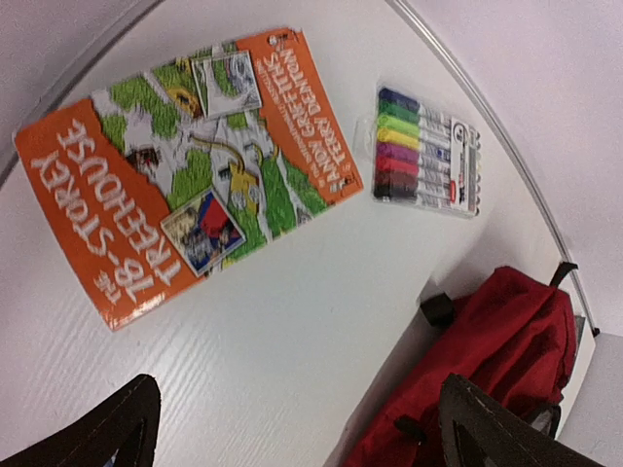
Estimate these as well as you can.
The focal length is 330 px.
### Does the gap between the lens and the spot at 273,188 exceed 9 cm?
yes

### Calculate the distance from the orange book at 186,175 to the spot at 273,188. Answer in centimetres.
approx. 5.6 cm

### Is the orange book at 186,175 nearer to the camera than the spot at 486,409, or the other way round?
the spot at 486,409

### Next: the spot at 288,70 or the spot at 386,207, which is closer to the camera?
the spot at 288,70

